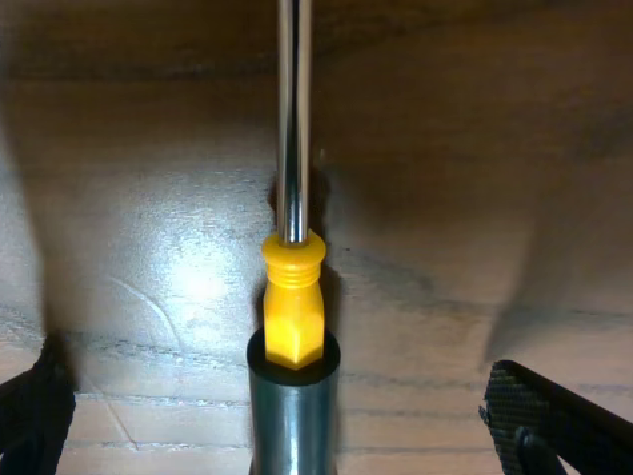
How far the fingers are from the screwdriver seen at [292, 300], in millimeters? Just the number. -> 34
